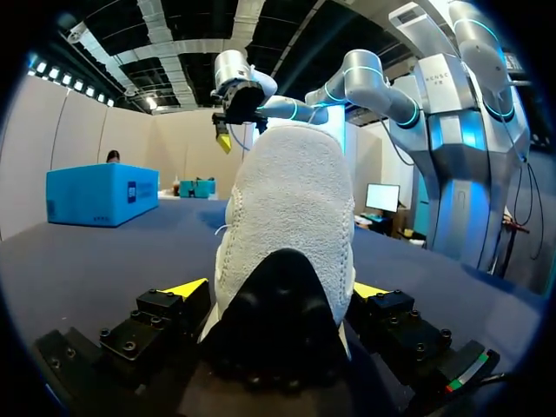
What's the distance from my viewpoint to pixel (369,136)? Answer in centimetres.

256.9 centimetres

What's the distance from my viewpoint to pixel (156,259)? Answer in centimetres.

19.7 centimetres

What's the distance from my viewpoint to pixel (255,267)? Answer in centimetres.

5.9 centimetres

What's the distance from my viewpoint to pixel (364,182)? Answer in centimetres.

262.9 centimetres

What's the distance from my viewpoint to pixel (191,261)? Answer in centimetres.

20.9 centimetres

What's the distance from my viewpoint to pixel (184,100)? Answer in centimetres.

434.3 centimetres

